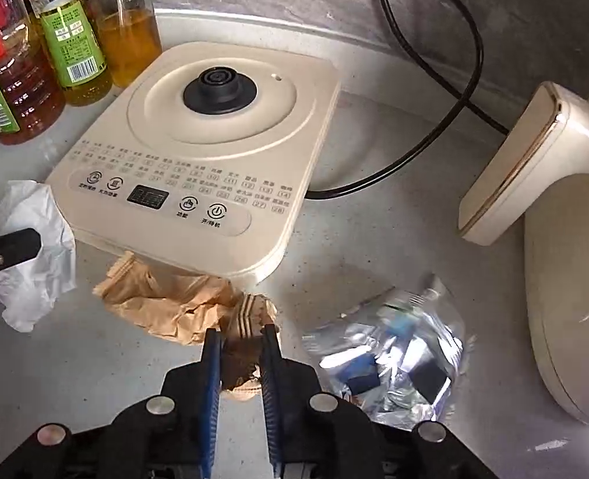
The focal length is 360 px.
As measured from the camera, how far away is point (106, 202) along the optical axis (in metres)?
0.19

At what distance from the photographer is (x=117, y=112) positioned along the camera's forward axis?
23.6 centimetres

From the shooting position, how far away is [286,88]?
25.9cm

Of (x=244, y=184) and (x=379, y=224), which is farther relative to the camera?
(x=379, y=224)

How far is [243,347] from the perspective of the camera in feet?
0.41

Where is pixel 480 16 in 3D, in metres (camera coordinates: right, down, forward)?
(0.154, -0.171, 0.213)

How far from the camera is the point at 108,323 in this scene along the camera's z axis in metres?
0.18

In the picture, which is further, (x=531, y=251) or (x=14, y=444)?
(x=531, y=251)

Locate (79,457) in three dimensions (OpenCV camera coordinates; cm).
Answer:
(-4.5, 4.9, 5.8)

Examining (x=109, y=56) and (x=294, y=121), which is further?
(x=109, y=56)

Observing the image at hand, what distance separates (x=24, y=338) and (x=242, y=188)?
16.4 cm

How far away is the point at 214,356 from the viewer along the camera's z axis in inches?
3.91

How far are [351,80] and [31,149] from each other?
0.29 m

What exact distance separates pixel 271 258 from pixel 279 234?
0.01 metres

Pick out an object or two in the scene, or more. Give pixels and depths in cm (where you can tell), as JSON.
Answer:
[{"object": "crumpled brown paper", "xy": [172, 296], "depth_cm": 14.1}, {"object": "crumpled silver foil wrapper", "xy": [388, 352]}]

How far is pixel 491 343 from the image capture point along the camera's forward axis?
7.48 inches

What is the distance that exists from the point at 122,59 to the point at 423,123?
27.8cm

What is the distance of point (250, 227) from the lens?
0.613ft
